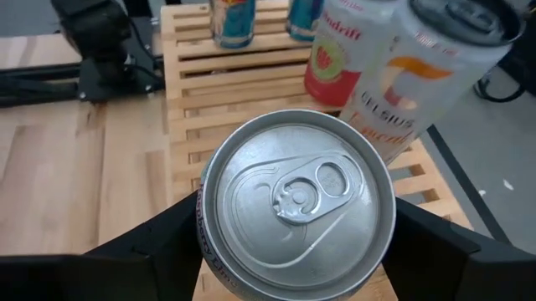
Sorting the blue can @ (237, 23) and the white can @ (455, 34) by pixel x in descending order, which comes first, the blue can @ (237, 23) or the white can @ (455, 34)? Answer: the white can
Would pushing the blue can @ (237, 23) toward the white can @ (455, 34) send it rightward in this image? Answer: yes
